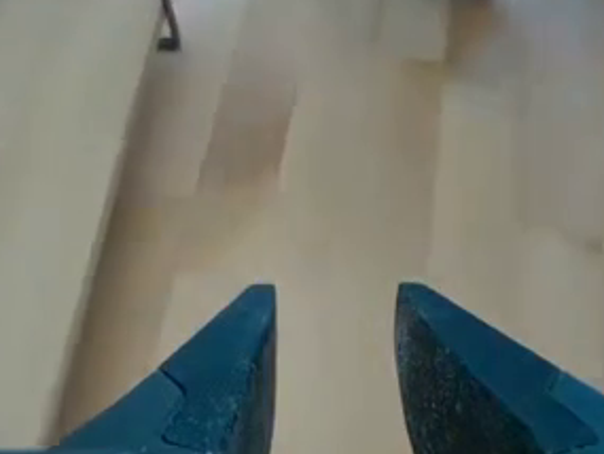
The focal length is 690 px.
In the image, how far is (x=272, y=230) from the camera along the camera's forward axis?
40.5 centimetres

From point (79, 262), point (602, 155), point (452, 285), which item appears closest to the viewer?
point (79, 262)

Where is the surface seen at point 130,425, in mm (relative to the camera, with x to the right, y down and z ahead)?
(-16, 18, 63)

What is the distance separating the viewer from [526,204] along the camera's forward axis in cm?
41.1

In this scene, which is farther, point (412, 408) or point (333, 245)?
point (333, 245)

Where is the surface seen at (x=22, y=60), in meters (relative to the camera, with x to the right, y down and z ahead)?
(-0.170, -0.101, 0.404)

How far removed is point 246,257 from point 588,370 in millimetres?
192

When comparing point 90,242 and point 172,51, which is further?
point 172,51

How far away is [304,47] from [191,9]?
0.289ft

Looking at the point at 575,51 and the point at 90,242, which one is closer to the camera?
the point at 90,242

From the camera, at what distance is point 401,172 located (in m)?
0.421

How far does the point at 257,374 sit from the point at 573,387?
3.4 cm

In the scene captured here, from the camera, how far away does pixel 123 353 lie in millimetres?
373

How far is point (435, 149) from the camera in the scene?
0.428 meters

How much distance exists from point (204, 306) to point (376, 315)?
0.095m

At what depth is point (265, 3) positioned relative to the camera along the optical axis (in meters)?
0.481

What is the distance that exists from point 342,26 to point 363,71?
4.1 centimetres

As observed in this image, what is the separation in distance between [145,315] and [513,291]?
0.205m

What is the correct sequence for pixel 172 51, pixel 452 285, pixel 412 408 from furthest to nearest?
1. pixel 172 51
2. pixel 452 285
3. pixel 412 408

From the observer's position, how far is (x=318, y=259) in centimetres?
39.7

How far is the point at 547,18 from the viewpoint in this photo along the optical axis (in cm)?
47.3

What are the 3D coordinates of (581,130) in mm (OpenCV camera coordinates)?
(174, -61, 433)

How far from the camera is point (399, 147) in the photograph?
1.407ft
